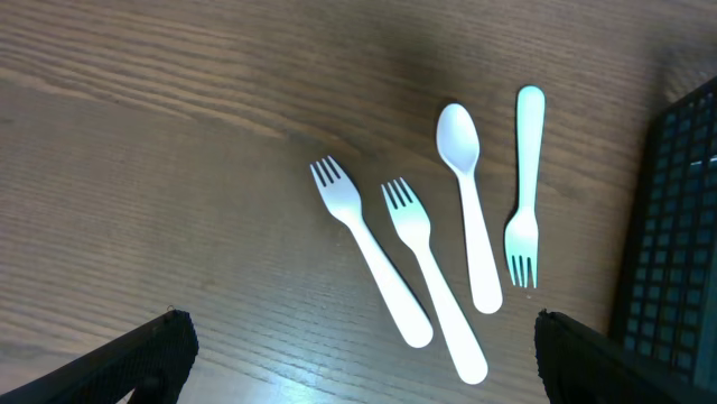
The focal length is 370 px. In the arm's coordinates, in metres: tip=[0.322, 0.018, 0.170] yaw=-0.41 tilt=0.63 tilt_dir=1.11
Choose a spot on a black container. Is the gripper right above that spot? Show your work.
Black container: pixel (663, 327)
Spot straight below the gripper: (349, 288)
Offset right in the image: about 0.196 m
Offset up in the image: about -0.019 m
Image right, in the arm's axes = (cos(yaw), sin(yaw)) = (cos(-0.41), sin(-0.41)) = (0.917, -0.399)
Image up, in the arm's axes = (-sin(yaw), cos(yaw)) = (0.399, 0.917)
Move = offset right * image right + offset up * image up = 0.196 * (0.917, -0.399) + (-0.019) * (0.399, 0.917) = (0.172, -0.096) m
New position = tip + move = (0.322, 0.018) + (0.172, -0.096) = (0.494, -0.078) m
Length of the move = sqrt(0.172^2 + (-0.096)^2) = 0.197 m
Lined up (within 0.02 m)? 0.197 >= 0.02, so no
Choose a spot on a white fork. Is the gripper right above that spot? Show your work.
White fork: pixel (521, 229)
Spot straight below the gripper: (349, 288)
Offset right in the image: about 0.132 m
Offset up in the image: about 0.045 m
Image right, in the arm's axes = (cos(yaw), sin(yaw)) = (cos(-0.41), sin(-0.41)) = (0.917, -0.399)
Image up, in the arm's axes = (-sin(yaw), cos(yaw)) = (0.399, 0.917)
Move = offset right * image right + offset up * image up = 0.132 * (0.917, -0.399) + 0.045 * (0.399, 0.917) = (0.139, -0.011) m
New position = tip + move = (0.322, 0.018) + (0.139, -0.011) = (0.461, 0.007) m
Length of the move = sqrt(0.139^2 + (-0.011)^2) = 0.139 m
Lined up (within 0.02 m)? 0.139 >= 0.02, so no
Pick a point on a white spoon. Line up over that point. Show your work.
White spoon: pixel (456, 135)
Spot straight below the gripper: (349, 288)
Offset right in the image: about 0.083 m
Offset up in the image: about 0.119 m
Image right, in the arm's axes = (cos(yaw), sin(yaw)) = (cos(-0.41), sin(-0.41)) = (0.917, -0.399)
Image up, in the arm's axes = (-sin(yaw), cos(yaw)) = (0.399, 0.917)
Move = offset right * image right + offset up * image up = 0.083 * (0.917, -0.399) + 0.119 * (0.399, 0.917) = (0.124, 0.076) m
New position = tip + move = (0.322, 0.018) + (0.124, 0.076) = (0.446, 0.094) m
Length of the move = sqrt(0.124^2 + 0.076^2) = 0.145 m
Already lined up (within 0.02 m)? 0.145 >= 0.02, so no
